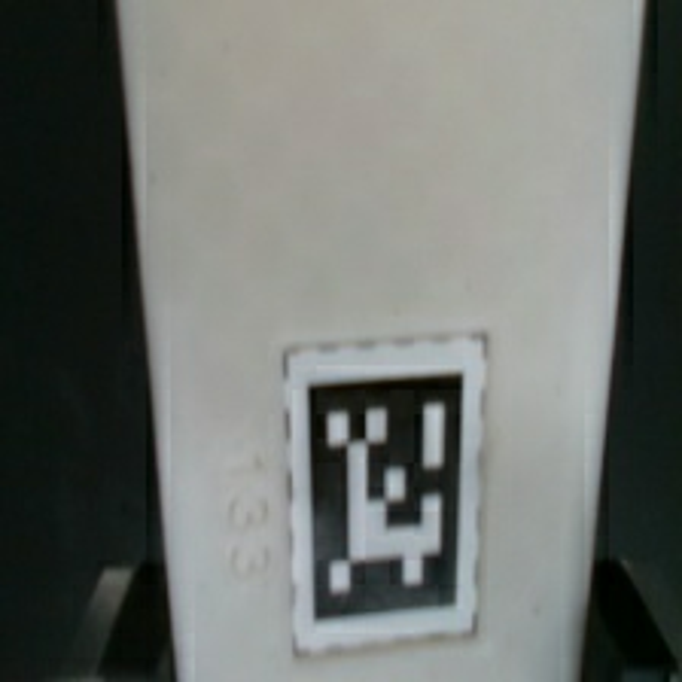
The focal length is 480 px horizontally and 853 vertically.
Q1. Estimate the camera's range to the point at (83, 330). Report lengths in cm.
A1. 23.0 centimeters

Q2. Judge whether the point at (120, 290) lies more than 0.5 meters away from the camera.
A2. no

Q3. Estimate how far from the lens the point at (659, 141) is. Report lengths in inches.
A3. 8.6 inches

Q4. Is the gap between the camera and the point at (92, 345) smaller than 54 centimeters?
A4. yes

